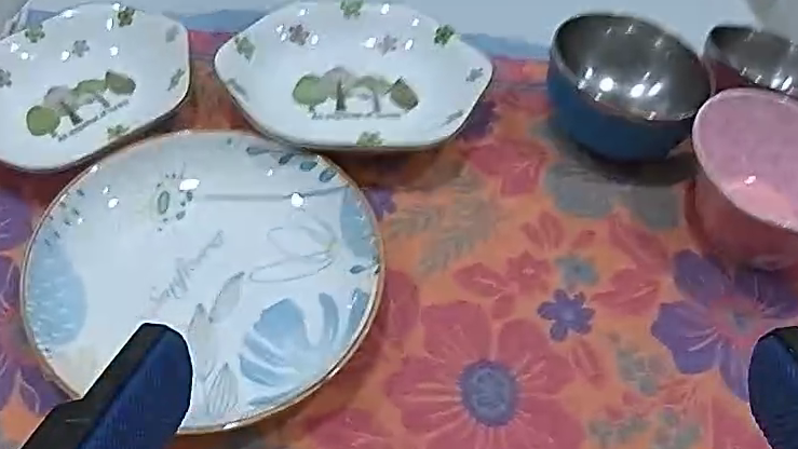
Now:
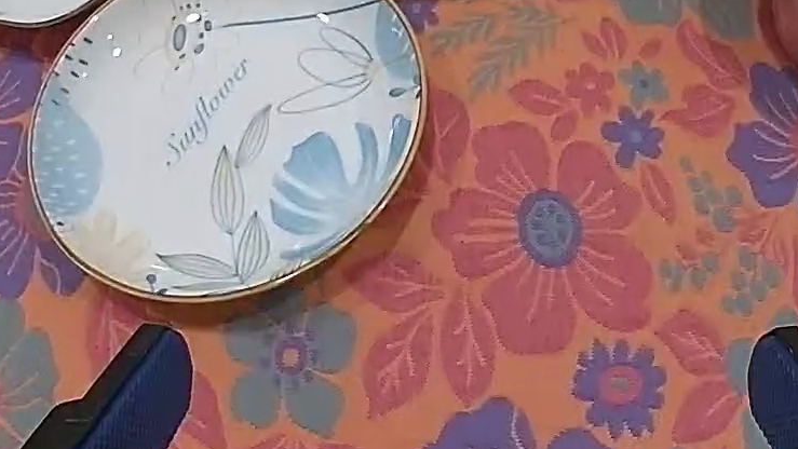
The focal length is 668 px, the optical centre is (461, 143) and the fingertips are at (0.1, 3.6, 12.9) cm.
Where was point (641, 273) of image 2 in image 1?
[572, 432]
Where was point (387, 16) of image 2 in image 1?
[351, 202]
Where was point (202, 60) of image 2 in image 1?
[183, 226]
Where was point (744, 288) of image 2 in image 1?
[668, 443]
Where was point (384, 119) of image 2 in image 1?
[345, 292]
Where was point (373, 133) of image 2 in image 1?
[334, 303]
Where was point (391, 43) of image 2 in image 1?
[353, 226]
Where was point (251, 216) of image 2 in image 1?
[221, 366]
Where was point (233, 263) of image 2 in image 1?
[204, 405]
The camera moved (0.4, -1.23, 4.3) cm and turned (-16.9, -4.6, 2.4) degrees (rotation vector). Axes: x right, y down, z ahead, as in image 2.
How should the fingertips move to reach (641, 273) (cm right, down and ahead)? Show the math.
Same point in image 1: (572, 432)
Lens distortion: too large to triangulate
Depth by eye ≈ 28.9 cm
Right of the camera ≈ 8.1 cm
Down from the camera ≈ 5.9 cm
Offset = (right, down, depth) - fingertips = (8.1, 5.9, 28.9) - (0.1, 3.6, 12.9) = (8.0, 2.3, 16.0) cm
If I closed now, would that point be between the fingertips? no
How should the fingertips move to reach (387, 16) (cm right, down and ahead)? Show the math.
Same point in image 1: (351, 202)
Lens distortion: small
Corrected for the turn = (351, 202) rotated by (16.9, 4.6, -2.4) degrees = (403, 7)
Parallax in x = 403 - 387 = 16 px
Pixels from centre = 403 - 461 = -58 px
Depth = (focal length · move right - pixels from centre · move ahead) / parallax = (668 · 0.4 - (-58) · 4.3) / 16 = (267.2 - (-249.4)) / 16 = 516.6 / 16 = 32.3 cm
Right of the camera ≈ -3.7 cm
Down from the camera ≈ -6.2 cm
Offset = (right, down, depth) - fingertips = (-3.7, -6.2, 32.3) - (0.1, 3.6, 12.9) = (-3.8, -9.8, 19.4) cm
If I closed now, would that point be between the fingertips? no
